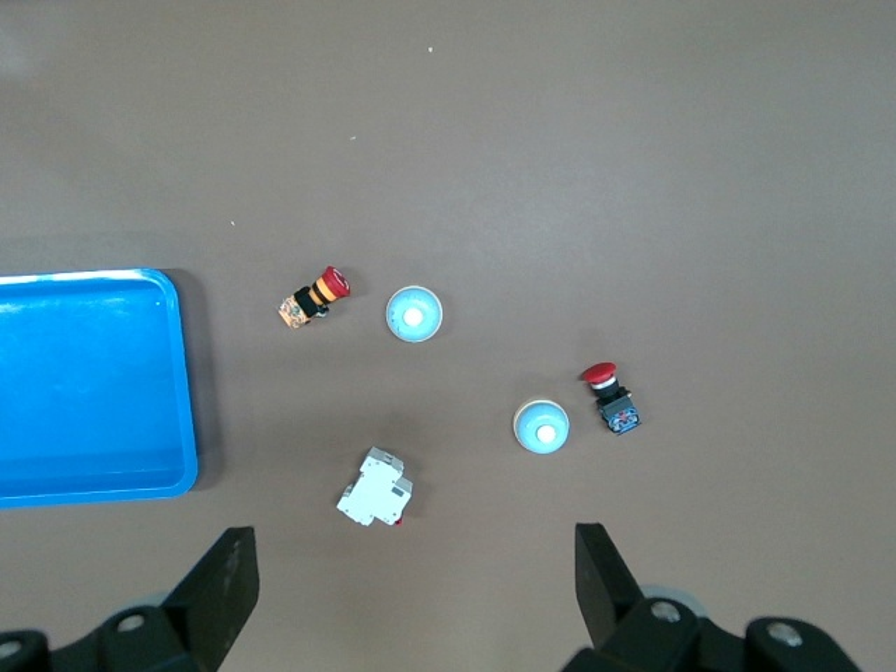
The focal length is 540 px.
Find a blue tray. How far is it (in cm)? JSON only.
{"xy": [94, 392], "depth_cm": 63.3}
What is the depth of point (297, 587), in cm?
66.7
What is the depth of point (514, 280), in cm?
62.5
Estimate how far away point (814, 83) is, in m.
0.601
